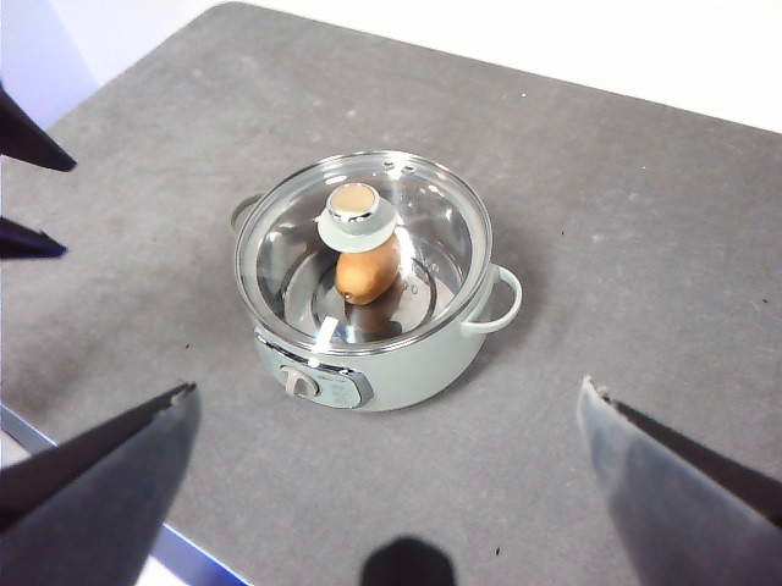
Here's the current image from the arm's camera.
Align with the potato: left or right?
left
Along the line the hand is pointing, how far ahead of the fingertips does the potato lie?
38.7 centimetres
